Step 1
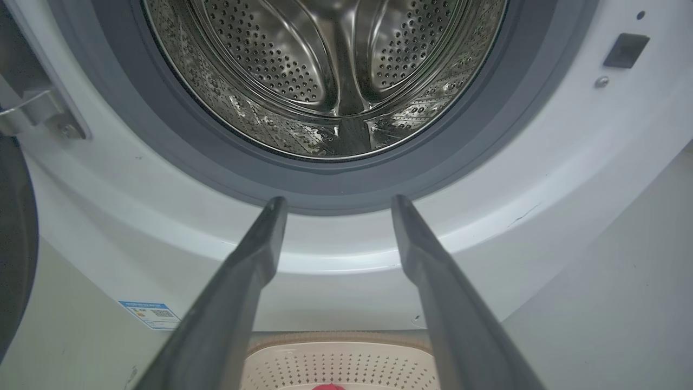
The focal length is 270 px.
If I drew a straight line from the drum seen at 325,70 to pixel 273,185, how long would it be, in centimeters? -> 37.9
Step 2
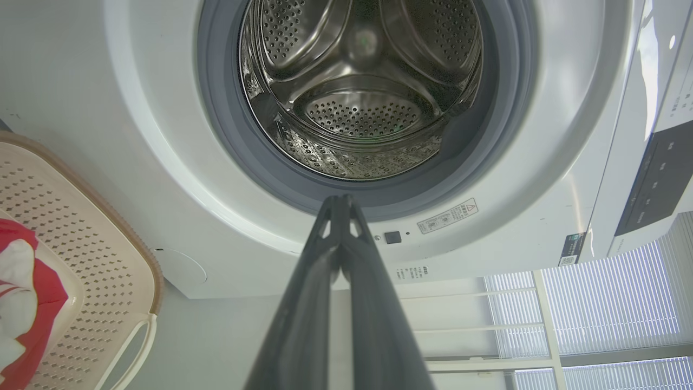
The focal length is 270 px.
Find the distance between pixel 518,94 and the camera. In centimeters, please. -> 25.7
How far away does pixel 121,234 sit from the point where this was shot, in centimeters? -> 34.6
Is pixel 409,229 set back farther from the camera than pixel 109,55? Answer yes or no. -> Yes.
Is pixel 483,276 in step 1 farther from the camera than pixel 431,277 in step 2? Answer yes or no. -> No.
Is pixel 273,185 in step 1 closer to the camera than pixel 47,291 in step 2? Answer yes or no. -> Yes.
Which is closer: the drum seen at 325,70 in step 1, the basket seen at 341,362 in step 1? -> basket
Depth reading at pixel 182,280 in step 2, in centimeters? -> 49.4
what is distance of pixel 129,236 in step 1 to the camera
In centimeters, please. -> 26.1
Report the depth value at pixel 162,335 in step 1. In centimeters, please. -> 45.5
